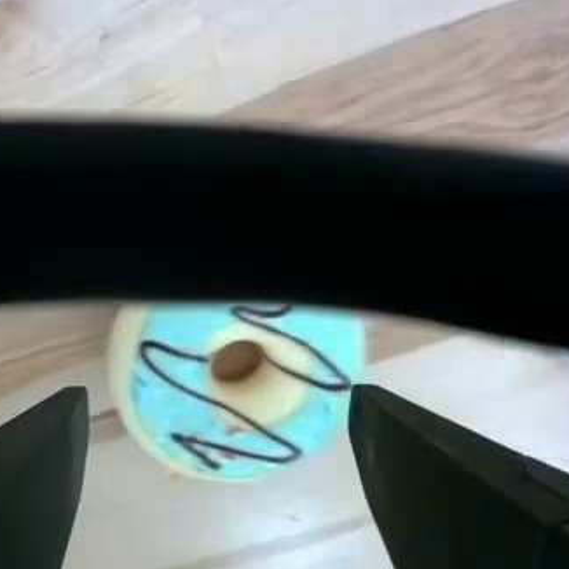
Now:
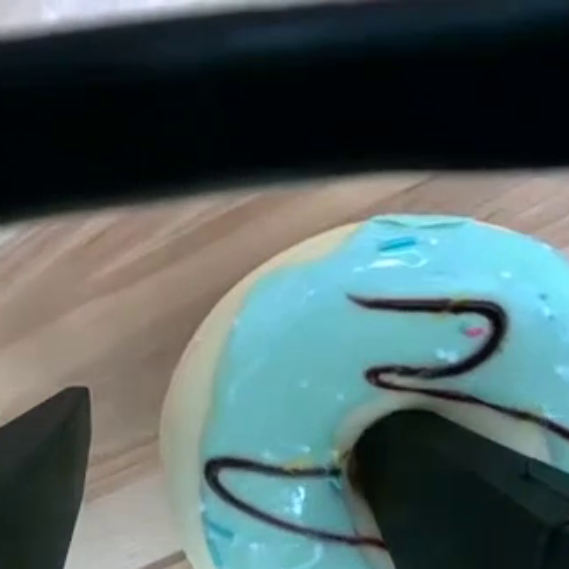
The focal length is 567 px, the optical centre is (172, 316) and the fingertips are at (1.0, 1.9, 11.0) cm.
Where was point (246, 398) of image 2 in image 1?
[168, 315]
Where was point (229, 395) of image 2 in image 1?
[158, 313]
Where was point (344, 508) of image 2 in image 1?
[206, 381]
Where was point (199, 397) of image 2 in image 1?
[140, 313]
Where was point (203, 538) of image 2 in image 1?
[130, 385]
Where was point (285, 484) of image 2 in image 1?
[180, 361]
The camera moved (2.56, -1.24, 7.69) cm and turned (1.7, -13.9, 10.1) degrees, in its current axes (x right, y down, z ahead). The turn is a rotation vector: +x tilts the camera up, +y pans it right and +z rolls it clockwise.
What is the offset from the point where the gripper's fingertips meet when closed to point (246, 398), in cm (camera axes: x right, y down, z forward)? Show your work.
Same point in image 1: (168, 315)
Lens distortion: small
With the camera's turn undone = (168, 315) rotated by (-1.7, 13.9, -10.1) degrees = (309, 320)
Disparity in y = 320 − 398 = -78 px
Pixels from centre = 320 − 316 = 4 px
Depth = (focal length × move down − pixels from centre × move ahead) / disparity = (567 × (-1.24) − 4 × 7.69) / (-78) = (-703.08 − 30.76) / (-78) = -733.84 / (-78) = 9.4 cm
Right of the camera = (x − centre x) × depth / focal length = (246 − 172) × 9.4 / 567 = 1.2 cm
Down from the camera = (y − centre y) × depth / focal length = (398 − 316) × 9.4 / 567 = 1.4 cm
From the fingertips = (right, down, depth) − fingertips = (1.2, 1.4, 9.4) − (1.0, 1.9, 11.0) = (0.2, -0.5, -1.6) cm
If I closed now, would that point be between the fingertips? maybe
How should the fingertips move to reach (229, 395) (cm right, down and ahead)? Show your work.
Same point in image 1: (158, 313)
Lens distortion: small
With the camera's turn undone = (158, 313) rotated by (-1.7, 13.9, -10.1) degrees = (298, 320)
Disparity in y = 320 − 395 = -75 px
Pixels from centre = 320 − 316 = 4 px
Depth = (focal length × move down − pixels from centre × move ahead) / disparity = (567 × (-1.24) − 4 × 7.69) / (-75) = (-703.08 − 30.76) / (-75) = -733.84 / (-75) = 9.8 cm
Right of the camera = (x − centre x) × depth / focal length = (229 − 172) × 9.8 / 567 = 1.0 cm
Down from the camera = (y − centre y) × depth / focal length = (395 − 316) × 9.8 / 567 = 1.4 cm
From the fingertips = (right, down, depth) − fingertips = (1.0, 1.4, 9.8) − (1.0, 1.9, 11.0) = (0.0, -0.5, -1.2) cm
If I closed now, would that point be between the fingertips? yes
